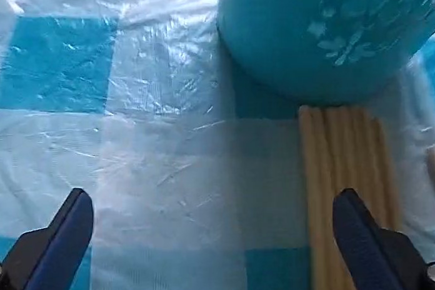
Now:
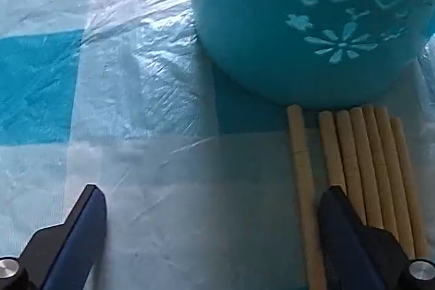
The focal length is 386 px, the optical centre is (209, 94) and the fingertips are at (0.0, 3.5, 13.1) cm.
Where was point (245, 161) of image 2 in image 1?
[257, 141]
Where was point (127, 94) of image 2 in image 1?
[158, 77]
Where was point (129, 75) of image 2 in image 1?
[160, 61]
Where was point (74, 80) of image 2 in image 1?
[109, 61]
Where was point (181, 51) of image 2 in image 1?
[205, 46]
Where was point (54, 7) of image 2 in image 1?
out of view
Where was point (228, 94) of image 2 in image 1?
[243, 85]
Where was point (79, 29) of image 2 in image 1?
[115, 17]
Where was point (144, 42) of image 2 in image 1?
[173, 35]
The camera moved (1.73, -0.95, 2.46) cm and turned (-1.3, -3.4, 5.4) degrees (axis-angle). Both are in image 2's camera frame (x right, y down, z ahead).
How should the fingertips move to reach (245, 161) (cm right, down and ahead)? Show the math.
Same point in image 1: (257, 141)
Lens distortion: small
Without the rotation = (257, 141) rotated by (1.3, 3.4, -5.4) degrees = (284, 127)
Parallax in x = 284 - 245 = 39 px
Pixels from centre = 284 - 209 = 75 px
Depth = (focal length × move right - pixels from centre × move ahead) / parallax = (386 × 1.73 - 75 × 2.46) / 39 = (667.78 - 184.5) / 39 = 483.28 / 39 = 12.4 cm
Right of the camera = (x - centre x) × depth / focal length = (245 - 209) × 12.4 / 386 = 1.2 cm
Down from the camera = (y - centre y) × depth / focal length = (161 - 94) × 12.4 / 386 = 2.2 cm
From the fingertips = (right, down, depth) - fingertips = (1.2, 2.2, 12.4) - (0.0, 3.5, 13.1) = (1.2, -1.3, -0.7) cm
Would the fingertips close on that exact spot? maybe
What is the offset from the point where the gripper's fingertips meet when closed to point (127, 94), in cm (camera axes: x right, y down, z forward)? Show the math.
Same point in image 1: (158, 77)
Lens distortion: small
Without the rotation = (158, 77) rotated by (1.3, 3.4, -5.4) degrees = (179, 72)
Parallax in x = 179 - 127 = 52 px
Pixels from centre = 179 - 209 = -30 px
Depth = (focal length × move right - pixels from centre × move ahead) / parallax = (386 × 1.73 - (-30) × 2.46) / 52 = (667.78 - (-73.8)) / 52 = 741.58 / 52 = 14.3 cm
Right of the camera = (x - centre x) × depth / focal length = (127 - 209) × 14.3 / 386 = -3.0 cm
Down from the camera = (y - centre y) × depth / focal length = (94 - 94) × 14.3 / 386 = 0.0 cm
From the fingertips = (right, down, depth) - fingertips = (-3.0, 0.0, 14.3) - (0.0, 3.5, 13.1) = (-3.0, -3.5, 1.2) cm
Would the fingertips close on that exact spot? no
